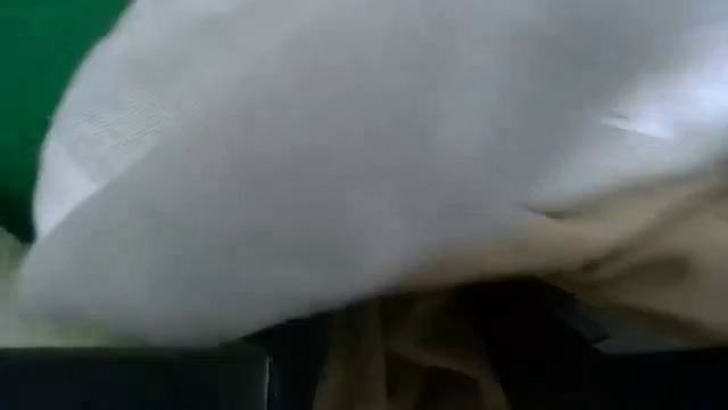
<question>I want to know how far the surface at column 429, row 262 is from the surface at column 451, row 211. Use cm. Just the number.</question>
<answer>1.0</answer>
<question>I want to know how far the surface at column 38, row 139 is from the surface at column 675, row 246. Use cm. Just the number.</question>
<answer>14.1</answer>
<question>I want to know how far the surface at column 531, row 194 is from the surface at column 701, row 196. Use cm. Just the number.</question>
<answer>3.8</answer>
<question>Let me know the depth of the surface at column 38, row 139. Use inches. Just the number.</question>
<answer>3.4</answer>
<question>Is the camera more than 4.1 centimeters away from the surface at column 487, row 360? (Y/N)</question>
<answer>Y</answer>
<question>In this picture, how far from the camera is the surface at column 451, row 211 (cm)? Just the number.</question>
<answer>6.3</answer>
